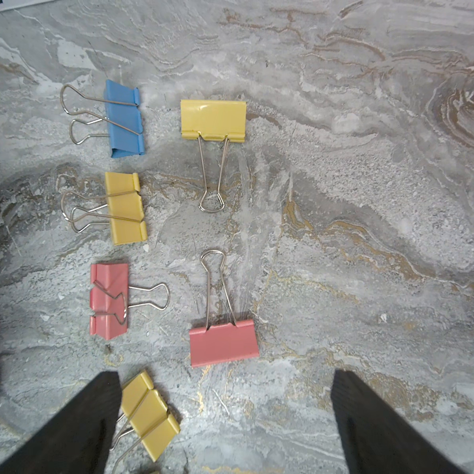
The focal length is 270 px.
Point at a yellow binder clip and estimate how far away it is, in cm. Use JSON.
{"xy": [123, 204], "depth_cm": 20.3}
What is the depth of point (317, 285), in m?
0.217
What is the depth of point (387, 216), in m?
0.221
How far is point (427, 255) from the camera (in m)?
0.219
